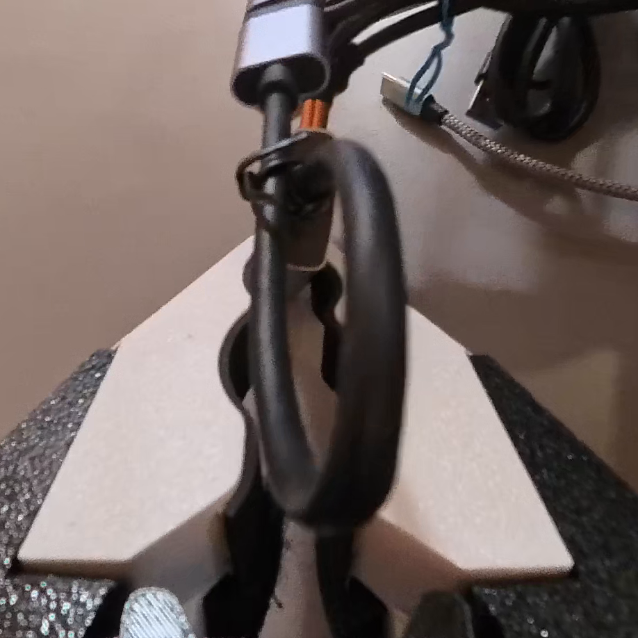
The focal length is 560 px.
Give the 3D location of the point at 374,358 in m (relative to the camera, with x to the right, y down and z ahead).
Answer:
(0.005, 0.004, 0.054)

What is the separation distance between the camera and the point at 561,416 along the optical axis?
15.3 centimetres

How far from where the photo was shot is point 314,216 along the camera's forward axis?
98 mm

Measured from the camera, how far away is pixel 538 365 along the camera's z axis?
0.159 m

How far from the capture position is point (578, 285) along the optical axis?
164 millimetres

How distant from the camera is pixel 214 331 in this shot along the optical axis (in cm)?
9.9

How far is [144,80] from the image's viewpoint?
9.84 inches

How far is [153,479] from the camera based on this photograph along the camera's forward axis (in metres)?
0.073

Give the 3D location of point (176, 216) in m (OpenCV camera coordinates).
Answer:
(-0.057, -0.040, 0.215)

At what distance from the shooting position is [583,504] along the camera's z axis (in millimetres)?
74

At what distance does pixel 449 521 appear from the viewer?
70 mm
